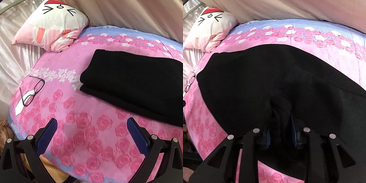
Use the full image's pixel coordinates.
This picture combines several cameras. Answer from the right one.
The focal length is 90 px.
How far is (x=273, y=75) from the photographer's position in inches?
6.75

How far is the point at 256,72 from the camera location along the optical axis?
0.187 metres

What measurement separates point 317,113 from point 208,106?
0.244 m

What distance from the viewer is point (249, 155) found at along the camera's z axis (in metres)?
0.048

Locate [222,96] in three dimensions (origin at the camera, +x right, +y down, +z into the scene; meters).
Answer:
(-0.122, 0.012, 0.178)

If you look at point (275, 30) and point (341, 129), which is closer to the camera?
point (341, 129)

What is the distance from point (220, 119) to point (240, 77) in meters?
0.107

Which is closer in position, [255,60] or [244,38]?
[255,60]

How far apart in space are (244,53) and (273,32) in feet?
0.561

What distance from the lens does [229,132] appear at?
13.8cm

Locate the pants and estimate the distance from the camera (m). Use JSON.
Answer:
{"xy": [267, 79], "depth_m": 0.171}

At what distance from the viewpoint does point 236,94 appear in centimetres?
17.2

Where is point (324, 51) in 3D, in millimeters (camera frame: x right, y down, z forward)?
(152, -126, 214)

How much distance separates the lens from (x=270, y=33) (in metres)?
0.300

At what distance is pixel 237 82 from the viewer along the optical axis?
0.187 metres

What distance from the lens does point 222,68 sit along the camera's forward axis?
232mm

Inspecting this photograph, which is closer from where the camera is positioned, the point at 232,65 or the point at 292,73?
the point at 292,73

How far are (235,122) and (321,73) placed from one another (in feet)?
0.621
